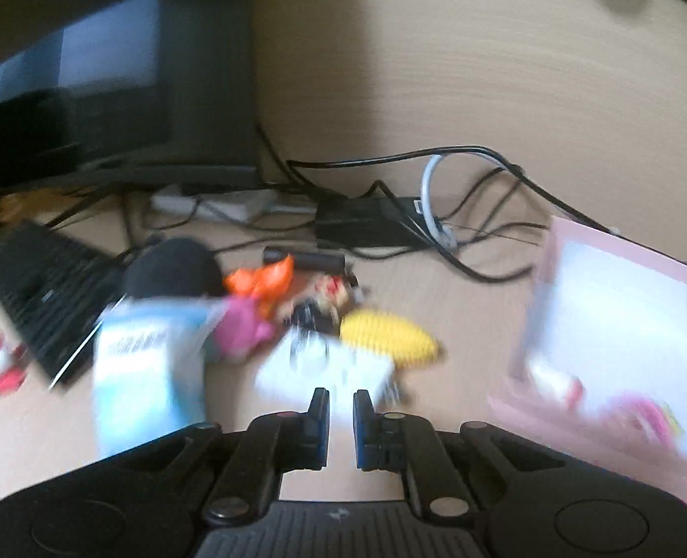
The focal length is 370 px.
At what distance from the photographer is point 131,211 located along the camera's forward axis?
0.482 m

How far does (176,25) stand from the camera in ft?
0.790

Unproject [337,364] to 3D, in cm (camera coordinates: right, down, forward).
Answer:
(-0.4, 5.4, 23.3)

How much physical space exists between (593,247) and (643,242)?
3.78 inches

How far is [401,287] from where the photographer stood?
0.322 meters

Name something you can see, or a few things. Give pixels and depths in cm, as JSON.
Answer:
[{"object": "charger box", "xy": [324, 372], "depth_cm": 23.0}, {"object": "power brick", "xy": [363, 221], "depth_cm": 35.8}]

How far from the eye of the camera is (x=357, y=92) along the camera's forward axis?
0.351 m

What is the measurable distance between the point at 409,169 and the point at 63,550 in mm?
393

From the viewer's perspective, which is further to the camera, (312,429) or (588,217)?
(588,217)

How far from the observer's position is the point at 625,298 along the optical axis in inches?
10.10

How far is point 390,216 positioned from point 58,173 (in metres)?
0.474

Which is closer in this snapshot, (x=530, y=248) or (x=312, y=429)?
(x=312, y=429)

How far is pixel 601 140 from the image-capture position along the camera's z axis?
0.865 feet

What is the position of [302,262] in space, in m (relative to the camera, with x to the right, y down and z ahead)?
(-0.038, -0.015, 0.341)

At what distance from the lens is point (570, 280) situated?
0.283m

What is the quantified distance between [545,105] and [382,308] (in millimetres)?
237

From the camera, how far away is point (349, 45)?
324 millimetres

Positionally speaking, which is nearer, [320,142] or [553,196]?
[553,196]
